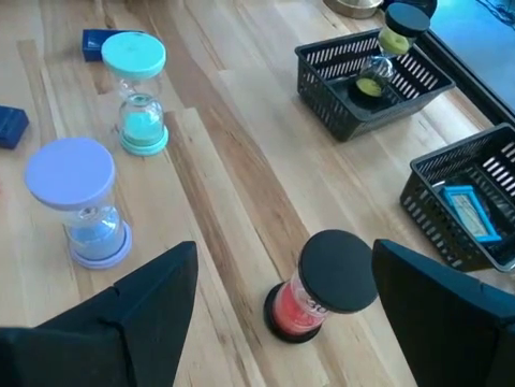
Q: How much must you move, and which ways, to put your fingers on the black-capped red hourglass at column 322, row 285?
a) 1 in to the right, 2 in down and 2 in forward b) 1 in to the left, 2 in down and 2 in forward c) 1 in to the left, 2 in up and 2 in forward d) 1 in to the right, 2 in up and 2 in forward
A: a) 1 in to the right, 2 in down and 2 in forward
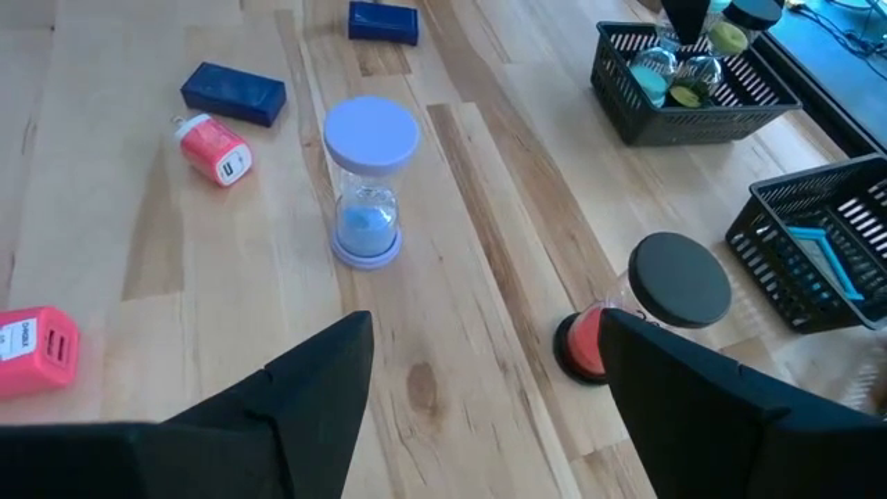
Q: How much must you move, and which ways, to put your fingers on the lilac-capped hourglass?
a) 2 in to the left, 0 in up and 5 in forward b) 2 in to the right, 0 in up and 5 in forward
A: a) 2 in to the left, 0 in up and 5 in forward
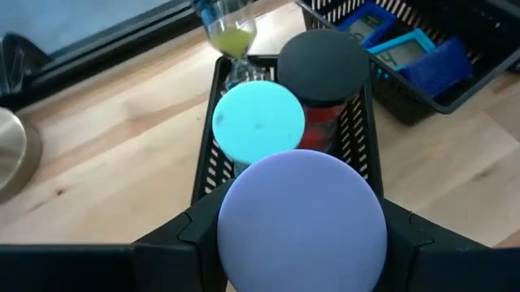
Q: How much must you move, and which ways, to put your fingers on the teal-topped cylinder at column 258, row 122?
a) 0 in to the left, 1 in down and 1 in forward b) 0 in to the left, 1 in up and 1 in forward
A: b) 0 in to the left, 1 in up and 1 in forward
